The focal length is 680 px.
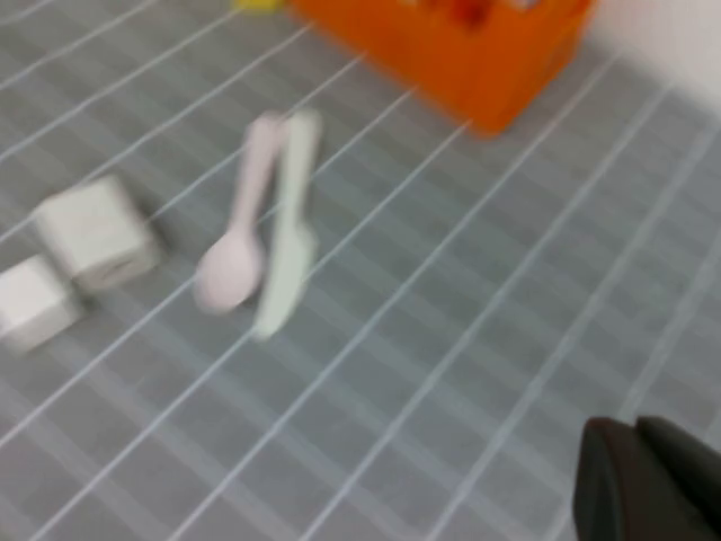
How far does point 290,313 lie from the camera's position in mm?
409

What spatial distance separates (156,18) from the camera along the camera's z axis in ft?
1.708

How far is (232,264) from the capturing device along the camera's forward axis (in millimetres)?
412

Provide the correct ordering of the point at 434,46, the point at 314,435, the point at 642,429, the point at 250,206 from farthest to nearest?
the point at 434,46, the point at 250,206, the point at 314,435, the point at 642,429

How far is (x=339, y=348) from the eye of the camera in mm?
408

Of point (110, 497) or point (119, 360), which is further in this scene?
point (119, 360)

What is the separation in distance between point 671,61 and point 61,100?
0.483 m

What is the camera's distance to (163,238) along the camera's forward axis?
42.1cm

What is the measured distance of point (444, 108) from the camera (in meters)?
0.523

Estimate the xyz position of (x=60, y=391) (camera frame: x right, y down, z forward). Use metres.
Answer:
(-0.159, 0.057, 0.368)

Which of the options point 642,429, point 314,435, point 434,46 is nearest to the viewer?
point 642,429

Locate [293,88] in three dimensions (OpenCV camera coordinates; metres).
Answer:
(-0.048, -0.146, 0.507)

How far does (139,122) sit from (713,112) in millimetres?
456

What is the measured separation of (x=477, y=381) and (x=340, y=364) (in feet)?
0.274

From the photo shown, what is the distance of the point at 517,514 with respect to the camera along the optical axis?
1.241 ft

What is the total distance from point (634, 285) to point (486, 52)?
18.8 cm

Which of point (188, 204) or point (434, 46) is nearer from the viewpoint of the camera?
point (188, 204)

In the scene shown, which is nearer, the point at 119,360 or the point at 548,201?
the point at 119,360

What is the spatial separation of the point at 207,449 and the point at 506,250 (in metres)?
0.234

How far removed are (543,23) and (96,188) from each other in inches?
11.29

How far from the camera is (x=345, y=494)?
36.8 cm

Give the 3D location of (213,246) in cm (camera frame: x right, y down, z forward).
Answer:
(-8.9, -2.4, 41.9)

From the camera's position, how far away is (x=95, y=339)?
38.5 cm
